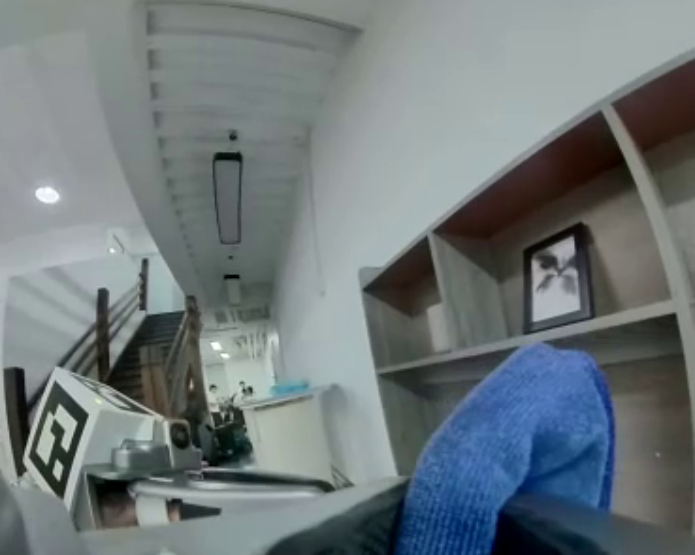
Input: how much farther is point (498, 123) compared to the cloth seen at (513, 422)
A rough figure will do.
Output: 458 mm.
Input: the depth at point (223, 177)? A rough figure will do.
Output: Its depth is about 2067 mm.
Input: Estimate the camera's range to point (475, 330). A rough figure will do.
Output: 422 mm or so.
